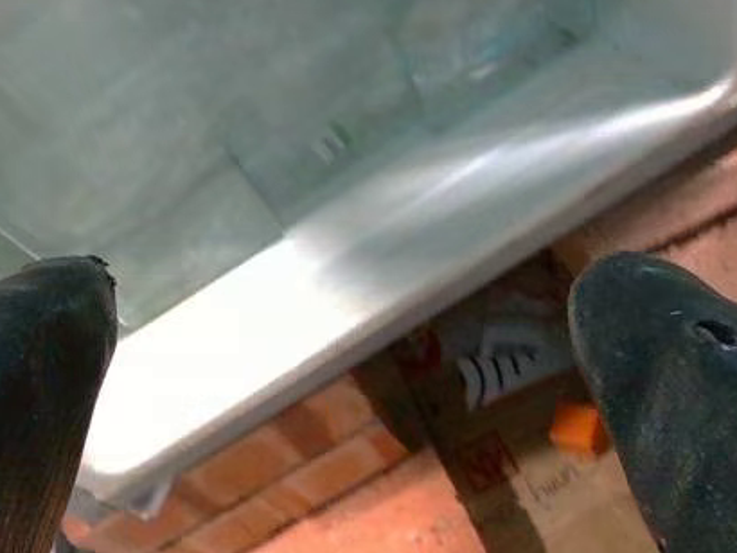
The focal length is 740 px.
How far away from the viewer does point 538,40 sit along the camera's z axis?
43.7 centimetres

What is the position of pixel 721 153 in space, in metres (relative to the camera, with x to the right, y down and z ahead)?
(0.196, -0.069, 0.422)

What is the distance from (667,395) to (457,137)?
37.1cm

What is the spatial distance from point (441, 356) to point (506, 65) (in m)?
0.29

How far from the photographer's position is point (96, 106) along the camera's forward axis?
34.8 cm

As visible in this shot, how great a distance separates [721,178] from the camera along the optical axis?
41.8cm

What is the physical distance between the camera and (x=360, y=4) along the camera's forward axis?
1.229 ft

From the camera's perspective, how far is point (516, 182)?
1.338 feet

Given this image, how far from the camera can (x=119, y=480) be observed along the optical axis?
0.40 metres

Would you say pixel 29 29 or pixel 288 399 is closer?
pixel 29 29

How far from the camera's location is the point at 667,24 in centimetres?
40.8

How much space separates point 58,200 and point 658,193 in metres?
0.33

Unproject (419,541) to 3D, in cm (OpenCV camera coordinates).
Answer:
(3.3, 17.6, 49.8)

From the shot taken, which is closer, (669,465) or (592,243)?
(669,465)

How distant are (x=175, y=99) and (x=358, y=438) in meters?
0.25

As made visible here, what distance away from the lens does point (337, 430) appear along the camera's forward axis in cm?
47.6

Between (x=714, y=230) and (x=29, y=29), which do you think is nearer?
(x=29, y=29)

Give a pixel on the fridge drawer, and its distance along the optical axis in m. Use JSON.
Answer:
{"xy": [315, 164], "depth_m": 0.428}
